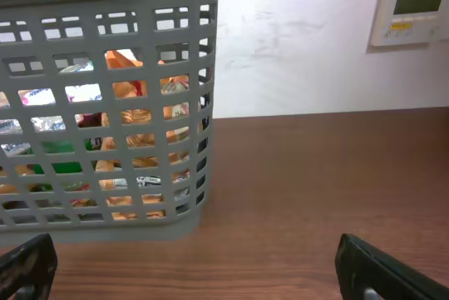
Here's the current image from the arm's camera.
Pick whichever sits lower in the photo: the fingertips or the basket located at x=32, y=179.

the fingertips

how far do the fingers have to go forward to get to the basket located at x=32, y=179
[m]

0.149 meters

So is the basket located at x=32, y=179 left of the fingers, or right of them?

left

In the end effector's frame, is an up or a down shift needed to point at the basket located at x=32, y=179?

down

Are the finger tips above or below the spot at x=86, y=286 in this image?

above

